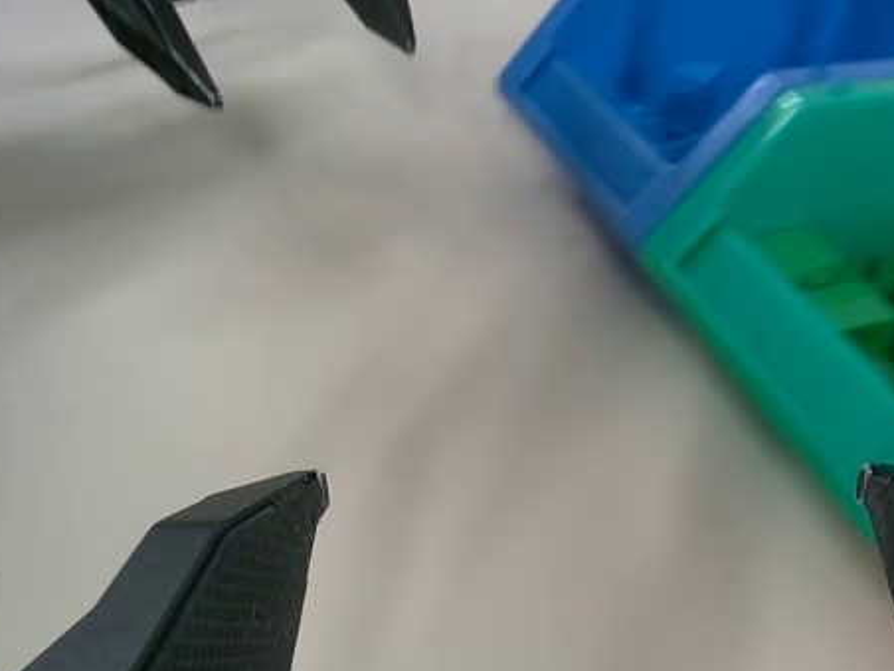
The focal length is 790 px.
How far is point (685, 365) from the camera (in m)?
0.261
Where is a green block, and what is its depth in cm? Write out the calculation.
Location: (802, 252)
Opposite edges: (779, 229), (835, 282)
Size in the image = √((835 − 779)² + (282 − 229)²) = 77 px
Actual size ≈ 2.5 cm
Depth = focal length × actual size ÷ size in the image = 790 × 2.5 ÷ 77 = 25.6 cm
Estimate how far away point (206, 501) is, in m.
0.082
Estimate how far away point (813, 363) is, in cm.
21.4
